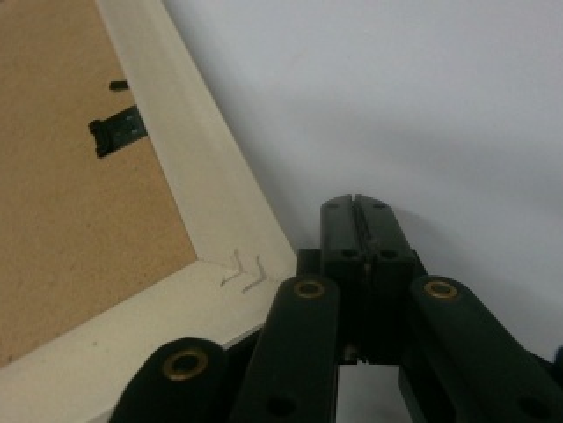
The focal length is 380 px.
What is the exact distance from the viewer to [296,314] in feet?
0.218

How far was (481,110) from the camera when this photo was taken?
0.122 metres

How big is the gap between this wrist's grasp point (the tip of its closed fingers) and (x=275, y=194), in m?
0.024

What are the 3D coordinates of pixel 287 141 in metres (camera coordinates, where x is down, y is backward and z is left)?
(-0.024, -0.133, -0.002)

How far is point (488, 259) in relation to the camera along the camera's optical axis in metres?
0.104

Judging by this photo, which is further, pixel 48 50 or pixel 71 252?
pixel 48 50

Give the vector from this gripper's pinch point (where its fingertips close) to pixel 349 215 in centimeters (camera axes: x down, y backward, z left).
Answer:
(-0.5, 1.9, 0.2)

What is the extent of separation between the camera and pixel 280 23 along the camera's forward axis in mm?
157

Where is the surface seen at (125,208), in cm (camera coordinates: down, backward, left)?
(-0.1, -13.9, 5.4)

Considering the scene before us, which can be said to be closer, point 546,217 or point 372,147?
point 546,217

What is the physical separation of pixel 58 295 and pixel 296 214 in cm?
8.3

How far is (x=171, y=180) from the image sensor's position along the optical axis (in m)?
0.138

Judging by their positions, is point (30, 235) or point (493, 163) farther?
point (30, 235)

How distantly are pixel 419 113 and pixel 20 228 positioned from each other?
149 millimetres

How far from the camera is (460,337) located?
5.8 centimetres

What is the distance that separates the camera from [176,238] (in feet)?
0.415

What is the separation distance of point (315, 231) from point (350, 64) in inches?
3.03

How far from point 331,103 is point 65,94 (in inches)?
4.69

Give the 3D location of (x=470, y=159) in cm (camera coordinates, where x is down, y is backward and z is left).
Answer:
(-1.6, -11.6, -6.0)

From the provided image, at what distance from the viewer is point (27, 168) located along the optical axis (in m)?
0.163

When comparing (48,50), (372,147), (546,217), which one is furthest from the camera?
(48,50)

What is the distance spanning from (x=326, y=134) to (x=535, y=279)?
0.077 metres

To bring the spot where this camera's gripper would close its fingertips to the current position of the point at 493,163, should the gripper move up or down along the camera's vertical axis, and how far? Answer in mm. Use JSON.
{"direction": "up", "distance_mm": 22}

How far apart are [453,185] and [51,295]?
13.2cm

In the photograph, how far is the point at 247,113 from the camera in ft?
0.464

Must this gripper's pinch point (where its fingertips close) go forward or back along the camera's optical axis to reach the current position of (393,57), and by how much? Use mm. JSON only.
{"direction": "forward", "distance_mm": 27}

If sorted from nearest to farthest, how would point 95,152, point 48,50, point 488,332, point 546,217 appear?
1. point 488,332
2. point 546,217
3. point 95,152
4. point 48,50
